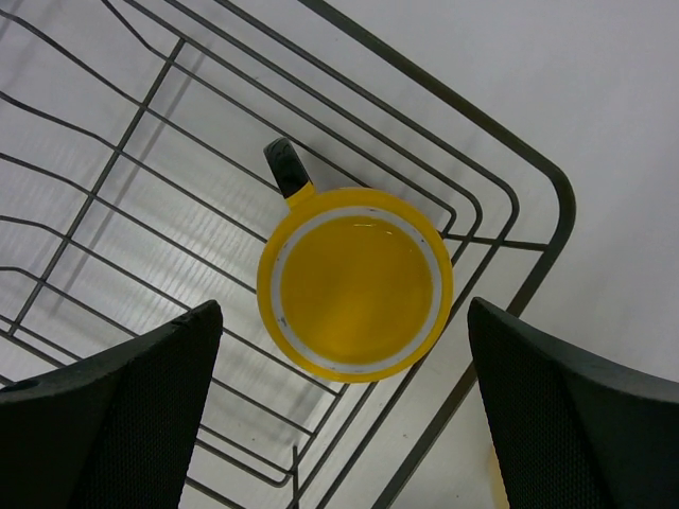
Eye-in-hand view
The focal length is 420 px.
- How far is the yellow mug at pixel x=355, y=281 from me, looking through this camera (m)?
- 0.170 metres.
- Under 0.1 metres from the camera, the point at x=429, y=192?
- No.
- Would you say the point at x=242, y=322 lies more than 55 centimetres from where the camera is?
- No.
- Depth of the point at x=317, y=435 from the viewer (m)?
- 0.286 metres.
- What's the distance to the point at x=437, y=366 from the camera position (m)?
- 0.285 metres.
